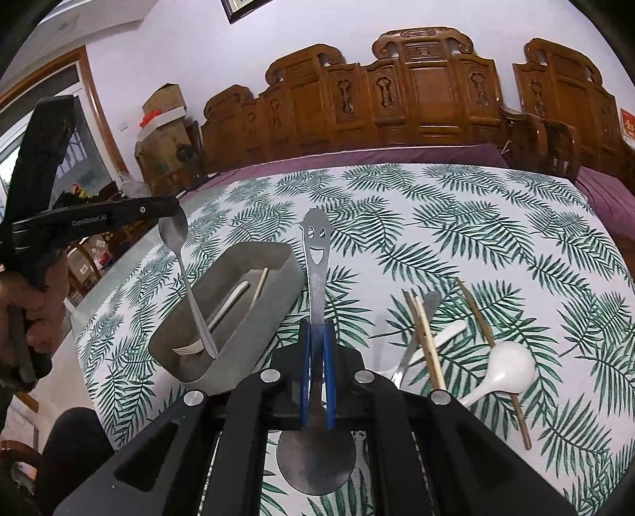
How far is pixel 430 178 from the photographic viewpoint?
48.3cm

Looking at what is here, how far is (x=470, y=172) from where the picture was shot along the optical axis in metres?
0.467

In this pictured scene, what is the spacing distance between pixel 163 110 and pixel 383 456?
243.1cm

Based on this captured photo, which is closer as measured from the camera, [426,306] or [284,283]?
[426,306]

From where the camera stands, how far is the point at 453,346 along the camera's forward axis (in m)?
0.198

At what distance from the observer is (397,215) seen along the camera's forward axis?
398 mm

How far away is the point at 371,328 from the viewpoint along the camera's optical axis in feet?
0.804

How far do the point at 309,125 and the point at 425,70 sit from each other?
739 millimetres

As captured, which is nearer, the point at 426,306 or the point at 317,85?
the point at 426,306

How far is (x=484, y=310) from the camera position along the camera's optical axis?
0.705 ft

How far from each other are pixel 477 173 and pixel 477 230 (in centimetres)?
25.1

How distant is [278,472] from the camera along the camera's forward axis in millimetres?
146

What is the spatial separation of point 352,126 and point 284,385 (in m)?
1.351

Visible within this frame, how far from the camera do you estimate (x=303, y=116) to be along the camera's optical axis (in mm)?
1290

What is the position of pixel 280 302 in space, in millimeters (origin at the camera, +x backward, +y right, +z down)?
(-280, -42, 51)

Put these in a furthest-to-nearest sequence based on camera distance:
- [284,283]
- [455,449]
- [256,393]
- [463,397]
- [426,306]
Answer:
[284,283] > [426,306] > [463,397] > [256,393] > [455,449]

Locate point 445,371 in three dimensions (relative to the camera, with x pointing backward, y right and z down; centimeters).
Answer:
(-18.2, 11.5, 10.0)

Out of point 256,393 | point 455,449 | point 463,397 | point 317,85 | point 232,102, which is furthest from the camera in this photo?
point 232,102

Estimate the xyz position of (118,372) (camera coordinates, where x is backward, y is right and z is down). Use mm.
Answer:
(-274, -333, 186)

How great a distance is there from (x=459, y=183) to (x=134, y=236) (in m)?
1.748

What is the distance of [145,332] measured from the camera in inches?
13.29

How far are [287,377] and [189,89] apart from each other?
2419 millimetres
